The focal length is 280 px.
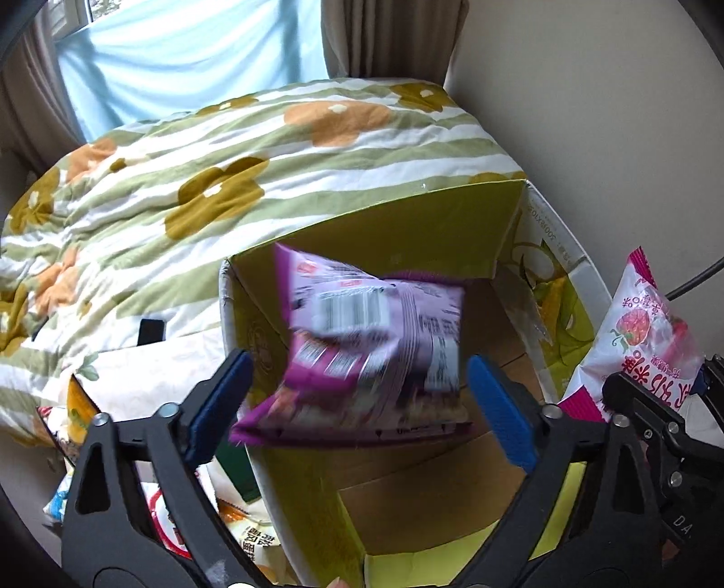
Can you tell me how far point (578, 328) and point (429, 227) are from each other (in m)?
0.15

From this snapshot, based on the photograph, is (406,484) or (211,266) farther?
(211,266)

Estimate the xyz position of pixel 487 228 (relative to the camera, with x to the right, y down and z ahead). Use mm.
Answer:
(110, -44, 226)

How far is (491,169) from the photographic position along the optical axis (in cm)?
65.6

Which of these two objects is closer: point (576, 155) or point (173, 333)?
point (173, 333)

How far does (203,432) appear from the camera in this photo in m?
0.06

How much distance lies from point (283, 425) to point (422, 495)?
0.19 metres

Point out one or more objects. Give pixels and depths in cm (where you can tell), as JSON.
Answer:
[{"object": "green cardboard box", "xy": [398, 226], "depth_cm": 19.9}, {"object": "floral quilt", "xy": [181, 181], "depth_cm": 58.8}, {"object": "purple snack bag", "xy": [371, 348]}]

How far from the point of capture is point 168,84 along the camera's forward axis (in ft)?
2.43

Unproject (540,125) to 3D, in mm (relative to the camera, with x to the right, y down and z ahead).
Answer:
(543, -466, 628)

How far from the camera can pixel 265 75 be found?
913 mm

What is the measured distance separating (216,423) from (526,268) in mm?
257

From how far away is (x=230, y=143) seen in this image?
0.64 meters

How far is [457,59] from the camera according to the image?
0.88 metres

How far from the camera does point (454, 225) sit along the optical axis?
0.21 m

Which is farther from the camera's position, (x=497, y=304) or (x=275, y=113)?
(x=275, y=113)

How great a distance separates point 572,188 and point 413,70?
33.08 inches

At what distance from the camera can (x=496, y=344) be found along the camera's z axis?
0.841 feet
